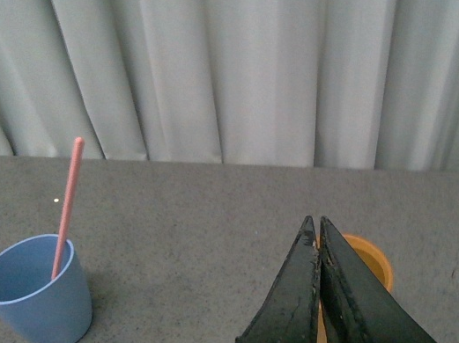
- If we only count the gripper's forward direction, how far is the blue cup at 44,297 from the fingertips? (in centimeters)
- Still 12.1 cm.
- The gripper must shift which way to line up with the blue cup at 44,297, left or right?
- left
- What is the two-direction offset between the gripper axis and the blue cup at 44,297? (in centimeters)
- Move the gripper 21.4 cm left and 19.8 cm down.
